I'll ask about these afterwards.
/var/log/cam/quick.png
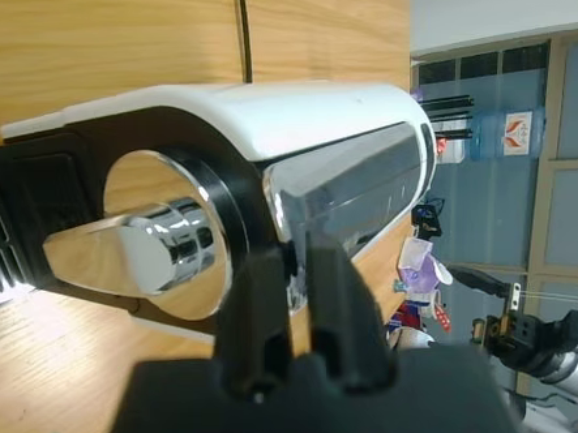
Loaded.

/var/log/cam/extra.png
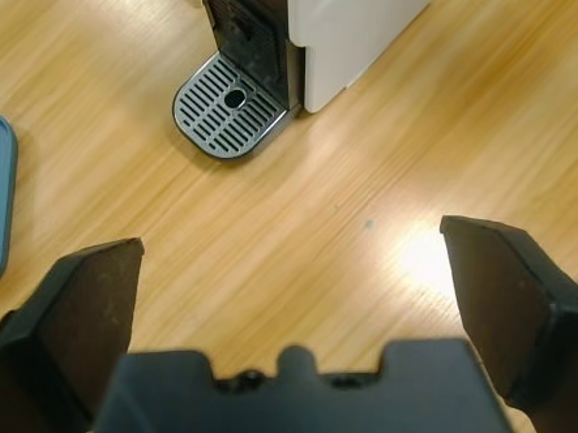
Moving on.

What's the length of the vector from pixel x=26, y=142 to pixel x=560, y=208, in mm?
488

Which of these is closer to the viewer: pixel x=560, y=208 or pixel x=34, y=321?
pixel x=34, y=321

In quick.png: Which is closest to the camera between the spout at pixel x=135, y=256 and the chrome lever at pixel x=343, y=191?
spout

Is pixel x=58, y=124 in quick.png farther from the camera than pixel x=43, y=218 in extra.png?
No.

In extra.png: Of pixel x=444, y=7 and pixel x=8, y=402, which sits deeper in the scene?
pixel x=444, y=7

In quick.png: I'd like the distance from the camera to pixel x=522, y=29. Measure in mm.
1771

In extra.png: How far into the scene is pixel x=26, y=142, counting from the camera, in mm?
372

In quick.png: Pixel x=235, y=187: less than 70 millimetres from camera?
No.

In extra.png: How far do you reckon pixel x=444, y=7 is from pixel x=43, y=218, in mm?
424

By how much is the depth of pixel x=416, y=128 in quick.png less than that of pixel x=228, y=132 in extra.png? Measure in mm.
99

